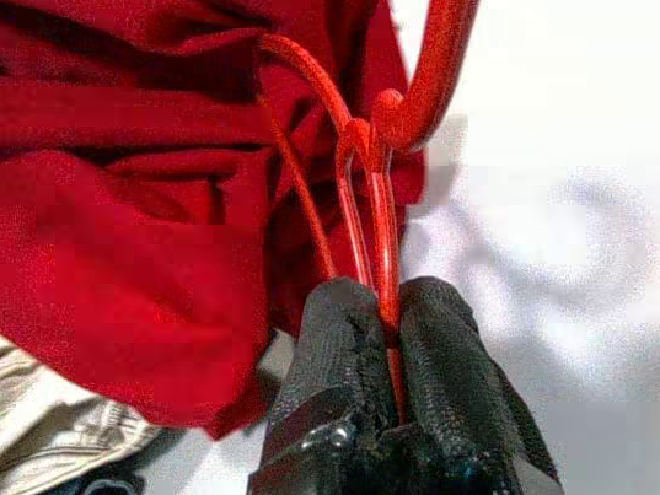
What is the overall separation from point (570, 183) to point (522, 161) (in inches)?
1.50

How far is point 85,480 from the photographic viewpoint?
1.088ft

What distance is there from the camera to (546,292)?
0.649ft

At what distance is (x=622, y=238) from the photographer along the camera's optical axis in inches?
7.39

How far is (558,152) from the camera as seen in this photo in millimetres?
242

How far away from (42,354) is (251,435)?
13.4 cm

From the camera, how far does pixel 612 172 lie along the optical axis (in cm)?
21.0

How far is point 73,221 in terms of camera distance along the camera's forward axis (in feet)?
0.596

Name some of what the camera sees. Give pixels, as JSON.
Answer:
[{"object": "hanger wire", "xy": [381, 214]}]

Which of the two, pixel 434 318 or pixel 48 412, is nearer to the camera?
pixel 434 318

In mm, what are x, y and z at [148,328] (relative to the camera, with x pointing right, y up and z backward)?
(-68, -31, -190)

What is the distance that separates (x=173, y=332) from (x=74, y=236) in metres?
0.049

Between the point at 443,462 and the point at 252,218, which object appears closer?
the point at 443,462

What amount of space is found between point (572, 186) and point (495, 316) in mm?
70

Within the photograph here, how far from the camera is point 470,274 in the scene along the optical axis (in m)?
0.235

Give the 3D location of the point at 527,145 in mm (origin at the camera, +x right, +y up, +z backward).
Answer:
(104, 54, -262)

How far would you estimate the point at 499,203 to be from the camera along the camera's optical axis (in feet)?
0.823
